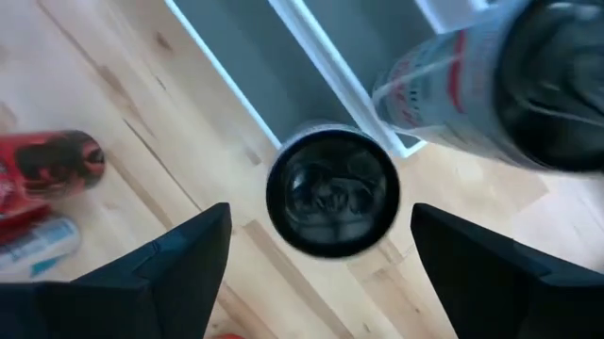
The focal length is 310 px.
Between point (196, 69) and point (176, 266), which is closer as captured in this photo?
point (176, 266)

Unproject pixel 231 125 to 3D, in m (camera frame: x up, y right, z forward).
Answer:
(0.043, -0.071, 0.315)

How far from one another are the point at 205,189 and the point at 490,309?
29.5cm

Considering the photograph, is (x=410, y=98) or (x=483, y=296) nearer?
(x=483, y=296)

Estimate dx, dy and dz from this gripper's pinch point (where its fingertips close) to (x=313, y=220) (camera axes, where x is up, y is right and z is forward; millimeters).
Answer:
(-4, -5, 19)

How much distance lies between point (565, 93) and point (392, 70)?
114 millimetres

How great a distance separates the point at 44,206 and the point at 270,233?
0.789 ft

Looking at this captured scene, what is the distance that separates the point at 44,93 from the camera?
12.37 inches

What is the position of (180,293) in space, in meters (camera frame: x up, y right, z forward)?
(-0.029, -0.027, 0.069)

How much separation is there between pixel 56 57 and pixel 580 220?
0.568m

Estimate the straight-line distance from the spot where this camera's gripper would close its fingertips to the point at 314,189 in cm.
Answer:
2.0

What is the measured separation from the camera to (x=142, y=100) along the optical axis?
313 mm

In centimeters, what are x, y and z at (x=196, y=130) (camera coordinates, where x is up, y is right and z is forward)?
(3.9, -10.7, 31.6)

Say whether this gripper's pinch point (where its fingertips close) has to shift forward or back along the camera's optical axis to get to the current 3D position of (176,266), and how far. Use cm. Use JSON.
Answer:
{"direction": "back", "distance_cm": 4.2}

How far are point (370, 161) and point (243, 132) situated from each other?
0.214 m

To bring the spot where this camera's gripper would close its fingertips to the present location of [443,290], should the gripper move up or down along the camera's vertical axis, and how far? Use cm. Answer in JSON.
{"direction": "down", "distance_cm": 1.8}

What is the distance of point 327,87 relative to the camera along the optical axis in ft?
0.875

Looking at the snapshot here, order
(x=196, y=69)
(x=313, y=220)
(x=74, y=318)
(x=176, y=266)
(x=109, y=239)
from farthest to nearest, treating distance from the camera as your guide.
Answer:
(x=109, y=239) > (x=196, y=69) > (x=313, y=220) > (x=176, y=266) > (x=74, y=318)

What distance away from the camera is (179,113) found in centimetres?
31.4

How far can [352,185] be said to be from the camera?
0.125 m

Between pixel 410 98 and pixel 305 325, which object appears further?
pixel 305 325

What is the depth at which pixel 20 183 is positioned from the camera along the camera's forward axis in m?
0.224

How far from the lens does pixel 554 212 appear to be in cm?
32.0

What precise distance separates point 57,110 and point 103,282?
34.8cm

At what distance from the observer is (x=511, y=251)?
70 millimetres

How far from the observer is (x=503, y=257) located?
0.221ft

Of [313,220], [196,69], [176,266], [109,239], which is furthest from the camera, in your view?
[109,239]
